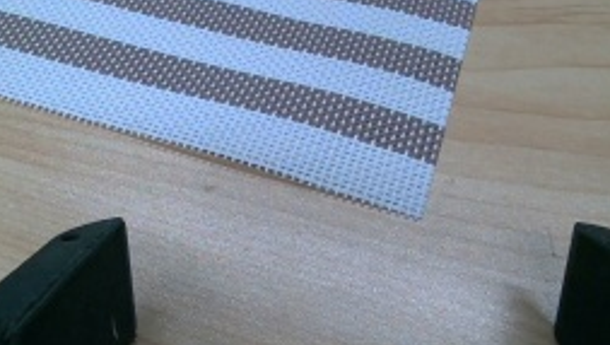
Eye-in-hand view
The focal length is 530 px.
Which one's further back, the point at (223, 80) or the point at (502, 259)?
point at (223, 80)
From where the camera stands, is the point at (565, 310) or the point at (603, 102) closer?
point at (565, 310)
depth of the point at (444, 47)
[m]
0.139
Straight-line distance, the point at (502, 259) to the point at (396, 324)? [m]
0.027
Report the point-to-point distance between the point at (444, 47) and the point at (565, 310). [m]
0.075
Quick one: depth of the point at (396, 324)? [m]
0.100
